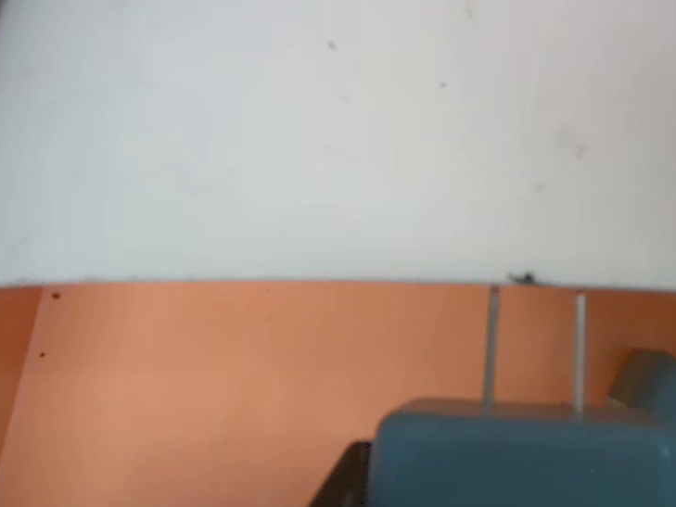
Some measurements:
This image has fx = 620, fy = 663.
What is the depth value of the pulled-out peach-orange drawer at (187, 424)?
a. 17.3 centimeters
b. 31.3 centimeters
a
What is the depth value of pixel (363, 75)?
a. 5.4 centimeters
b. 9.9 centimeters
b
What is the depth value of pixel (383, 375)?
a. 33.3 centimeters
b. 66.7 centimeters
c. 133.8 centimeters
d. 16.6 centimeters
d
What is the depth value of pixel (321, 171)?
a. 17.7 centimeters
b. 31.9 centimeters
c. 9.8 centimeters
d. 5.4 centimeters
c
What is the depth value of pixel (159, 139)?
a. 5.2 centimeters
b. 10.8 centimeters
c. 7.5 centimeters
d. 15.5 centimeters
b
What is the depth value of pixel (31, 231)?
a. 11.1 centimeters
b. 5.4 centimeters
a
